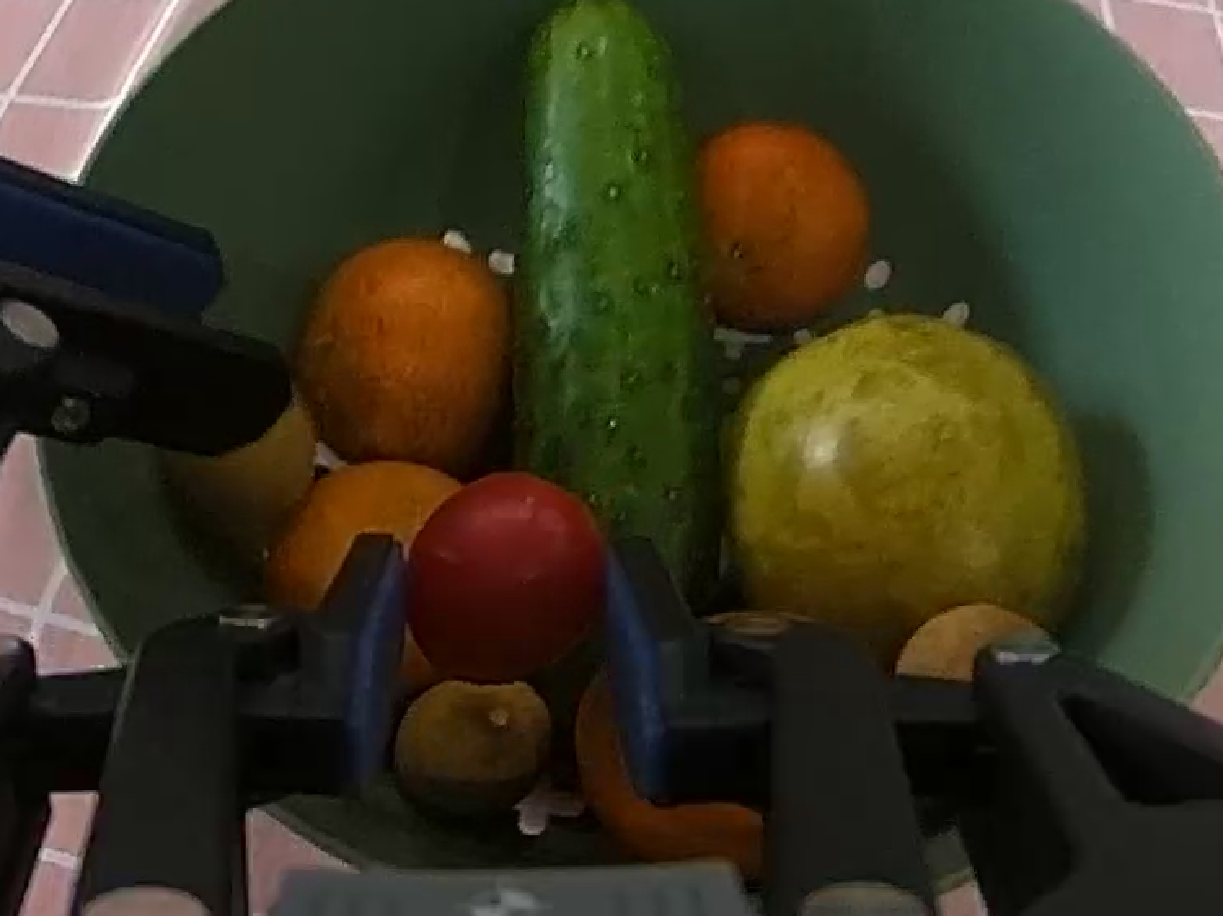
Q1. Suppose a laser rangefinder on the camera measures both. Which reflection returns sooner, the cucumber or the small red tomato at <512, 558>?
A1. The small red tomato

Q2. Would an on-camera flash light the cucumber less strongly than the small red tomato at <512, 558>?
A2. Yes

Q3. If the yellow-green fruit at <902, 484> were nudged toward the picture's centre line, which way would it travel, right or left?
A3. Left

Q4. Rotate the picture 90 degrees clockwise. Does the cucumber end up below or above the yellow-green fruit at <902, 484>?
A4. Above

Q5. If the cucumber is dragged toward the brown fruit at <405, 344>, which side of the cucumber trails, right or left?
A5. Right

